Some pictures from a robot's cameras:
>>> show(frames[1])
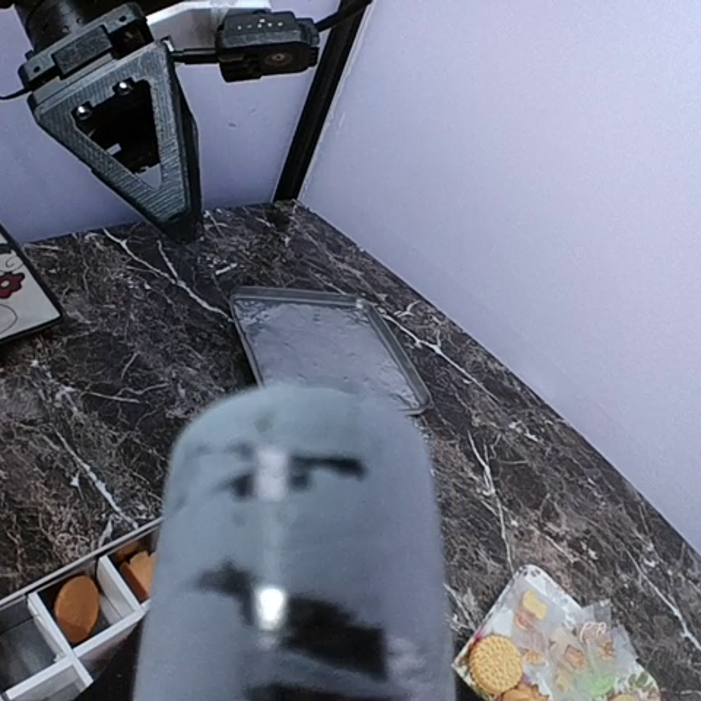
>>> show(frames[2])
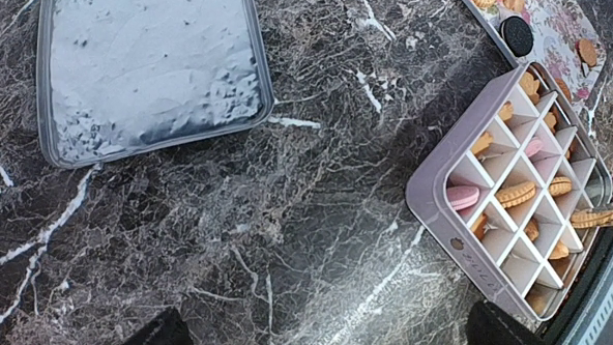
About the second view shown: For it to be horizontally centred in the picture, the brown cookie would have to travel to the left.
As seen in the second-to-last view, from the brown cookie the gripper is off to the right.
